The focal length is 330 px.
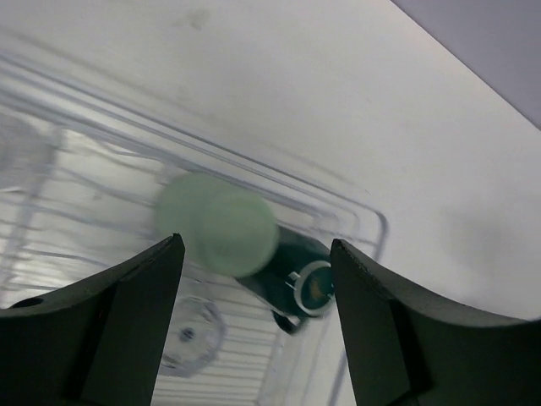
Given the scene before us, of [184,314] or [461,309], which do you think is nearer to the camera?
[461,309]

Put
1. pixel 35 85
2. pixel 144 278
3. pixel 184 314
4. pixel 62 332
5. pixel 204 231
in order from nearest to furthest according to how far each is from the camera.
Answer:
1. pixel 62 332
2. pixel 144 278
3. pixel 204 231
4. pixel 184 314
5. pixel 35 85

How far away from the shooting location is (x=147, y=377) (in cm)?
10.9

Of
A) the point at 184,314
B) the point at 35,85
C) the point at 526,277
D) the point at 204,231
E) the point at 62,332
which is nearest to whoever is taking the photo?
the point at 62,332

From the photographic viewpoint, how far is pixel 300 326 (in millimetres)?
341

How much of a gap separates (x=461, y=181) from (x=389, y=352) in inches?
22.44

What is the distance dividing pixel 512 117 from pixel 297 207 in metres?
0.480

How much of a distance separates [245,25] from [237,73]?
0.182 feet

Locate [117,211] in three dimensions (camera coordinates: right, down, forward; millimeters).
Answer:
(-155, 6, 337)

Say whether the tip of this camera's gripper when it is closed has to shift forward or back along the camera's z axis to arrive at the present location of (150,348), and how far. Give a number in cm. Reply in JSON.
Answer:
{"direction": "back", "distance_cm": 3.8}

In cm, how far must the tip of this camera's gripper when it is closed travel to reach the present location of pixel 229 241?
8.0

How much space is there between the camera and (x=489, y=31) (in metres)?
0.464

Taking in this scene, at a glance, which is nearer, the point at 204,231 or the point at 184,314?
the point at 204,231

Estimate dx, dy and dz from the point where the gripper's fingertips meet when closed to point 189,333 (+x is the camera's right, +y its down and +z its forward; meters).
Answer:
(-0.058, 0.085, 0.114)

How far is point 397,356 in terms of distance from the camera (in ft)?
0.242

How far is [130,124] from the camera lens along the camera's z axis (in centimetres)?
33.5

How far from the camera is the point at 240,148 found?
387 millimetres

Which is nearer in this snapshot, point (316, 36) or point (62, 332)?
point (62, 332)

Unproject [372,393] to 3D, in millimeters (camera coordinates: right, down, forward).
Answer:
(29, 53, 91)

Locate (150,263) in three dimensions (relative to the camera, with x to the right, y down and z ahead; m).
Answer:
(-0.039, 0.019, 0.110)

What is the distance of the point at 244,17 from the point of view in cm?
37.6

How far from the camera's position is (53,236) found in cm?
31.4

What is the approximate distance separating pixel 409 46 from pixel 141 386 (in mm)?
540

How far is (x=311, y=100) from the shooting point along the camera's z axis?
1.386 feet

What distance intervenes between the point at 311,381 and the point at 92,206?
0.362 m

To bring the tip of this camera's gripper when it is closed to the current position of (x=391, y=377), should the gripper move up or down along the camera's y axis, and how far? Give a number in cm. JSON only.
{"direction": "down", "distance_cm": 2.3}
